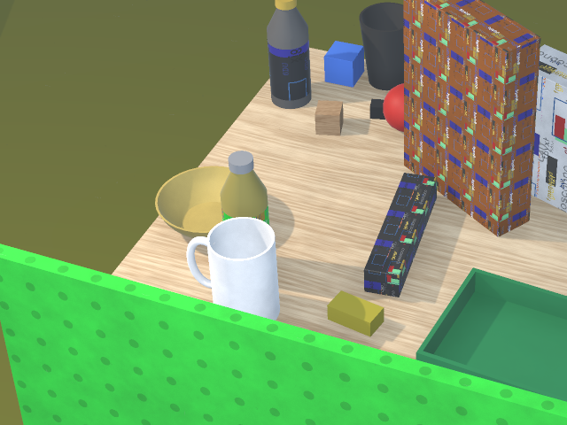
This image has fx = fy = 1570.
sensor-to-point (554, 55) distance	1.98 m
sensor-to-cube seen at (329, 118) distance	2.17 m
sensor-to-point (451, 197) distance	2.05 m
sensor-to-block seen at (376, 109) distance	2.20 m
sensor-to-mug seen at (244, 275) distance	1.83 m
